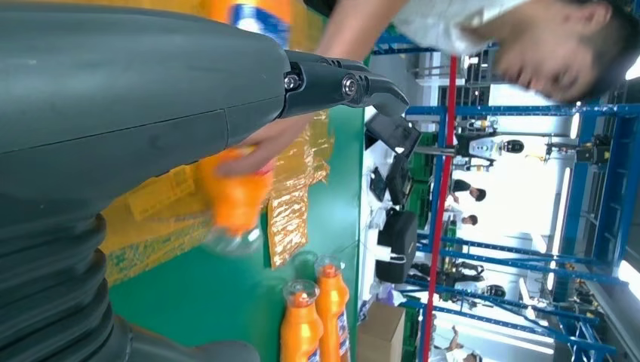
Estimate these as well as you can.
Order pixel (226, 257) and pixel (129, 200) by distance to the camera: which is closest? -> Pixel (129, 200).
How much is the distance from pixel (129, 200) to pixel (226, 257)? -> Approx. 0.161m.
